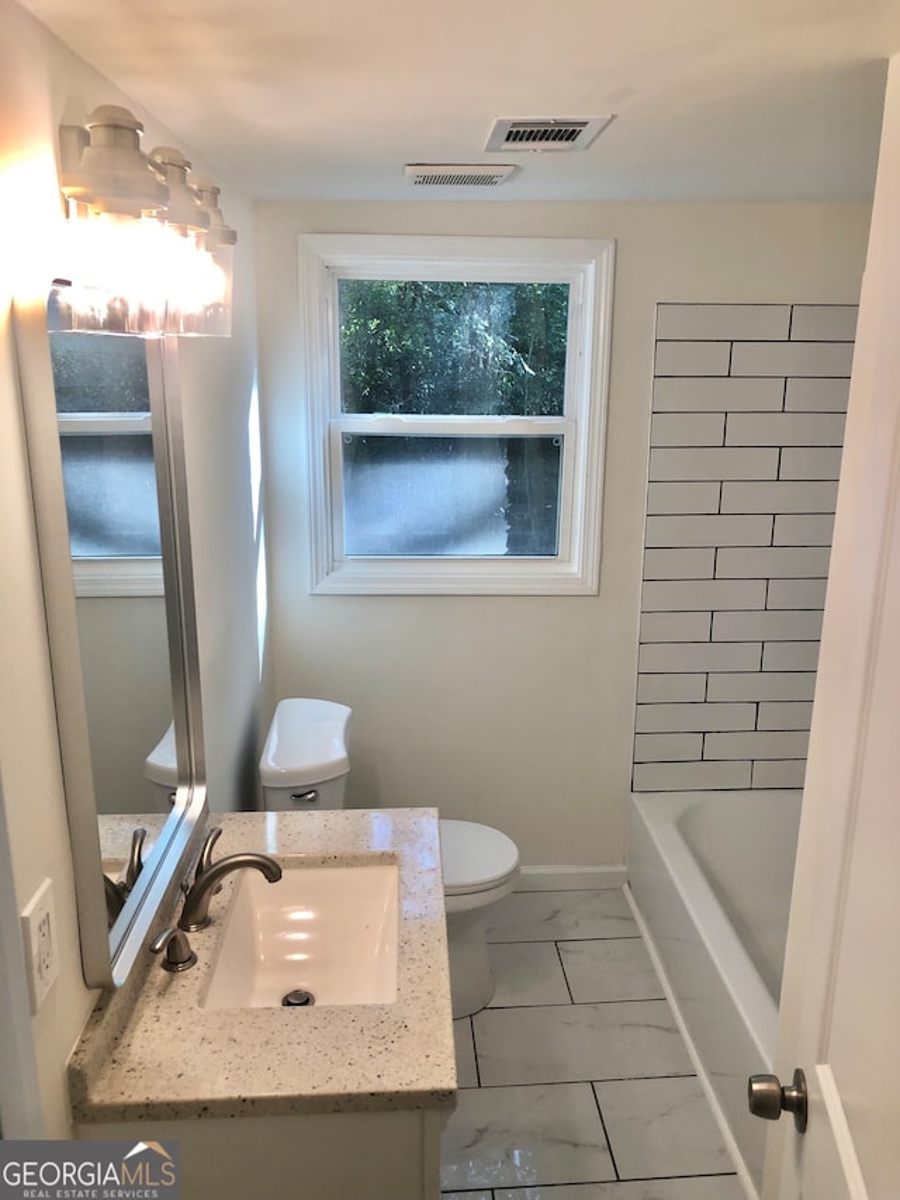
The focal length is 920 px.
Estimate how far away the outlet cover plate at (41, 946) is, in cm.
112.4
